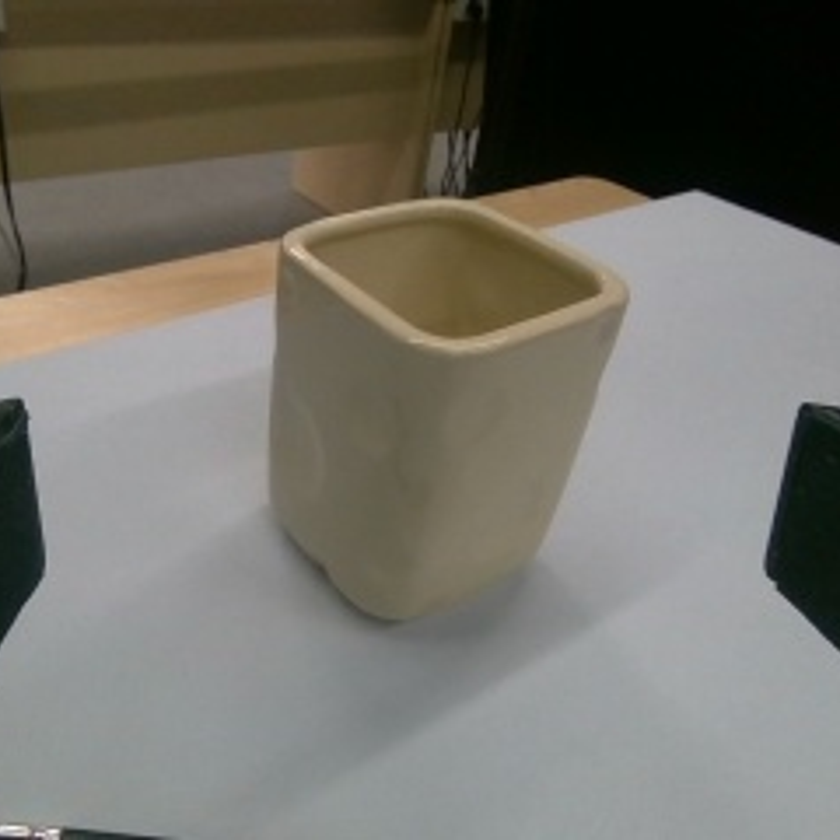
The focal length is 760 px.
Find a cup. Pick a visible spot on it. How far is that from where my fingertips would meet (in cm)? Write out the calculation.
Where the fingertips would meet: at (393, 433), depth ≈ 11.2 cm
Cup: at (442, 400), depth ≈ 18.6 cm
Forward = object depth − fingertip depth = 18.6 − 11.2 = 7.4 cm
Right of the fingertips ≈ 1.9 cm
Down from the fingertips ≈ -0.7 cm
Distance = √(forward² + right² + down²) = √(7.4² + 1.9² + (-0.7)²) = 7.7 cm
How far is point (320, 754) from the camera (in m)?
0.21
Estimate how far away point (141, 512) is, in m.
0.28
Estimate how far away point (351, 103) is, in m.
1.83
